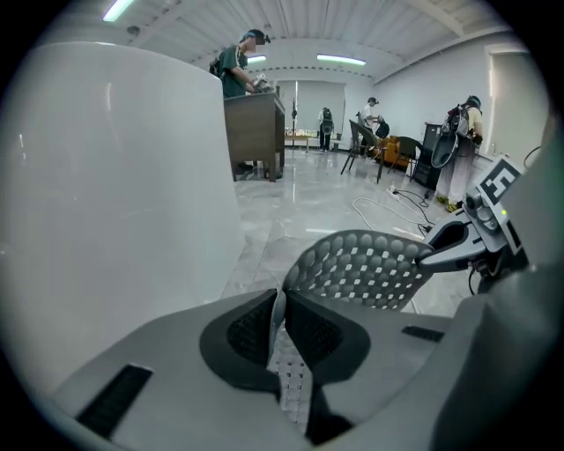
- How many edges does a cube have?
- Twelve
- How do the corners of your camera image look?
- Dark, from the round fisheye view
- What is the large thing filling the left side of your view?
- A smooth, glossy white surface
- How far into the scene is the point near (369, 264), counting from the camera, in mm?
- 165 millimeters
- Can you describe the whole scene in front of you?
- You are looking through a wide fisheye lens into a bright room with white walls and a shiny pale floor. Several people wearing backpacks and caps stand around the room near desks and chairs. Close to you are a large smooth white surface, a grey perforated object and a second gripper-like device.
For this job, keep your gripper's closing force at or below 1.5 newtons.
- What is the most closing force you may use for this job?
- 1.5 newtons
